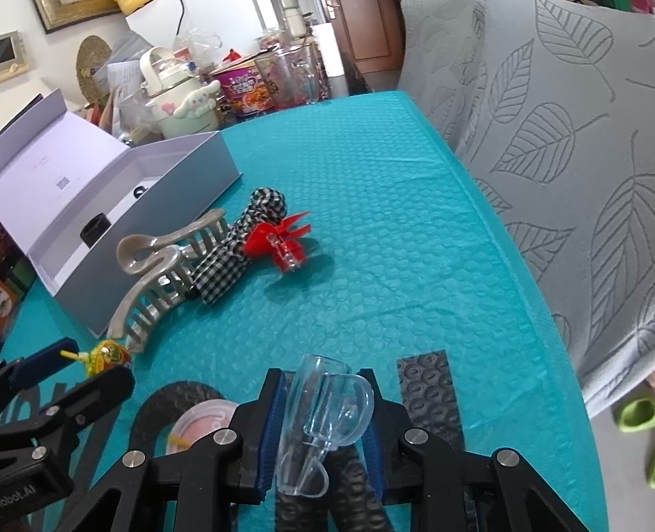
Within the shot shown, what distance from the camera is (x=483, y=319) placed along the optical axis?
0.453 feet

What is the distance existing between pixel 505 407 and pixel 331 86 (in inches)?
23.55

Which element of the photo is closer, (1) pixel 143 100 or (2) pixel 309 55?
(2) pixel 309 55

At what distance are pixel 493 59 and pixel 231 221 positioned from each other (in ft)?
1.279

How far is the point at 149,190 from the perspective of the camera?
22.6 centimetres

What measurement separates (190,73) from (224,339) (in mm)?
433

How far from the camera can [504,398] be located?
110mm

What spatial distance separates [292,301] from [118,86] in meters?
0.686

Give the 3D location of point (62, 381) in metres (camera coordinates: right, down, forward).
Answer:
(-0.231, 0.093, 0.179)

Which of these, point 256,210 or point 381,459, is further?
point 256,210

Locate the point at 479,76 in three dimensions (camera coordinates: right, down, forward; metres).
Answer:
(0.213, -0.274, 0.337)

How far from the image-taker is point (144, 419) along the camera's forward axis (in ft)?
0.477

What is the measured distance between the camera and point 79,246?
33.2 cm

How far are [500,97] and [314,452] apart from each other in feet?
1.404

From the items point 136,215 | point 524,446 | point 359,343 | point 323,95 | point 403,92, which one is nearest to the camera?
point 524,446

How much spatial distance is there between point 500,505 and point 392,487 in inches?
1.08

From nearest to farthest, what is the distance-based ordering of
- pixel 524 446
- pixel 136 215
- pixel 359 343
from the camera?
pixel 524 446, pixel 359 343, pixel 136 215

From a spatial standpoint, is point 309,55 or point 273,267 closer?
point 273,267

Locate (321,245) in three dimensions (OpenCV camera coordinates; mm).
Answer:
(-4, -14, 208)

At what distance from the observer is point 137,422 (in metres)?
0.144

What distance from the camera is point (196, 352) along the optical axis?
17.2cm

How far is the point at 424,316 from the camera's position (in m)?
0.151

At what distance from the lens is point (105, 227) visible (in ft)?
0.996
